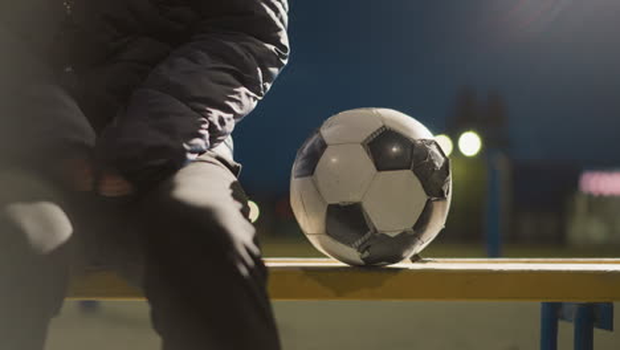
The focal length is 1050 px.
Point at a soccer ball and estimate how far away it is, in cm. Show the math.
Location: (371, 187)
Opposite edges: (290, 198), (449, 176)
Apparent size = √((449 - 290)² + (198 - 176)²) = 161 px
Actual size ≈ 22.0 cm
Depth = focal length · actual size / apparent size = 1050 · 22.0 / 161 = 143.5 cm
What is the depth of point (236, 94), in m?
1.21
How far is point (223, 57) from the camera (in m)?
1.22
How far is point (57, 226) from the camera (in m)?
1.07
